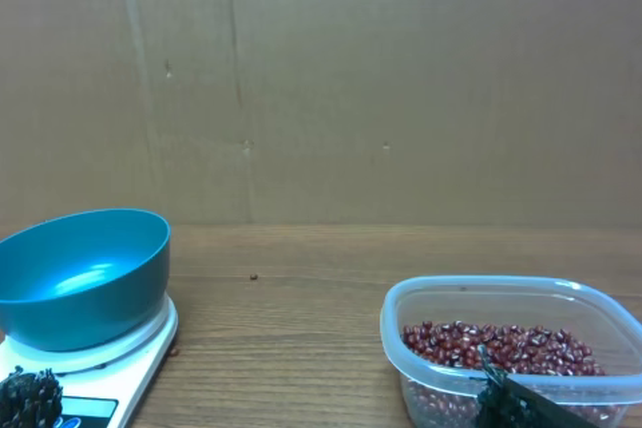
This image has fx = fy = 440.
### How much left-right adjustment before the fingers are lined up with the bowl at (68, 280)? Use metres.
0.207 m to the left

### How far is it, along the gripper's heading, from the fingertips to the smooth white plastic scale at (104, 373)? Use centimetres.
19.3 cm

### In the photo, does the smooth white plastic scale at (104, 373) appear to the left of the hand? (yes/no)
yes

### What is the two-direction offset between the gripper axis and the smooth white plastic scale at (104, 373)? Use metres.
0.133 m to the left, 0.167 m down

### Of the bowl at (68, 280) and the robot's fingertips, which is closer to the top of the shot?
the bowl at (68, 280)

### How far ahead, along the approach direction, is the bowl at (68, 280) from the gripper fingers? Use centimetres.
30.5 cm

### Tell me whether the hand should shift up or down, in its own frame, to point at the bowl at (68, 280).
down

